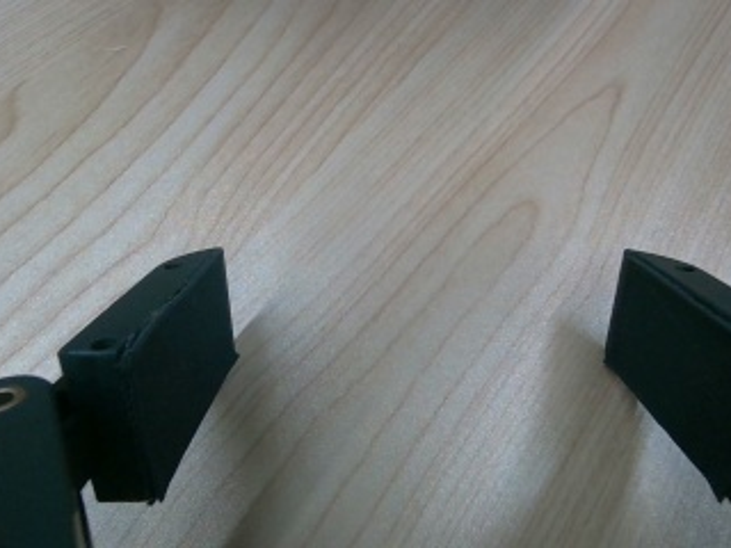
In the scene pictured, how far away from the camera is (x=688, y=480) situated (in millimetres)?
91

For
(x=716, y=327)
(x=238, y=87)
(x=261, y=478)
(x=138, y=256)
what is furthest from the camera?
(x=238, y=87)

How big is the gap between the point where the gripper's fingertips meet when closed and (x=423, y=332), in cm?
0.9

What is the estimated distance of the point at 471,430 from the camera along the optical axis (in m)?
0.10

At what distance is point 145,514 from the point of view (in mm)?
93

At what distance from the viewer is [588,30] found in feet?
0.47

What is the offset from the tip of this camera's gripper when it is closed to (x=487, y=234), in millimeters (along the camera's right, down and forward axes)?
(15, -17, 2)

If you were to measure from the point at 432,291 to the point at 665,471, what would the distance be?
0.187 ft

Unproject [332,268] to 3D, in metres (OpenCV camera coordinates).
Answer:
(-0.007, -0.001, 0.112)

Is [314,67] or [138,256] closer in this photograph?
[138,256]

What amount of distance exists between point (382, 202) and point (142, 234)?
5.7cm

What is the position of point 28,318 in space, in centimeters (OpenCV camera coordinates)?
(-7.3, 1.0, 11.0)

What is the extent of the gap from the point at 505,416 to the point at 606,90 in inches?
3.73

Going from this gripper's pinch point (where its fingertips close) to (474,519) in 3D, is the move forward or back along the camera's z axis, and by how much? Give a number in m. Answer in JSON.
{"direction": "back", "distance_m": 0.023}

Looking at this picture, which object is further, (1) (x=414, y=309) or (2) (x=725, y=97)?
(2) (x=725, y=97)

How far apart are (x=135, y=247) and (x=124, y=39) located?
0.234ft

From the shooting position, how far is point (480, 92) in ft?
0.44

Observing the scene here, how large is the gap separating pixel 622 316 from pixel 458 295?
34 millimetres

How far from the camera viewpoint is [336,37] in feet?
0.47

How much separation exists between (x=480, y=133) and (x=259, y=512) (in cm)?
10.1

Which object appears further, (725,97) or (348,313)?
(725,97)

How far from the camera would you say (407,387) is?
0.10m

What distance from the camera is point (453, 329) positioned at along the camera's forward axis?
0.10 meters

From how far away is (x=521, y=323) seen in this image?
0.10m

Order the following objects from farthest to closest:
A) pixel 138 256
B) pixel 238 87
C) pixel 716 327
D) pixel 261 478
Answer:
pixel 238 87 > pixel 138 256 > pixel 261 478 > pixel 716 327

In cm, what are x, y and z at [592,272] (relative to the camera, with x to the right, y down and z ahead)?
(5.1, 0.0, 11.0)

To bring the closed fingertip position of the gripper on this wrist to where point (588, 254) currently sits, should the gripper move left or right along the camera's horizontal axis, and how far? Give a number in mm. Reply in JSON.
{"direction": "right", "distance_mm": 38}
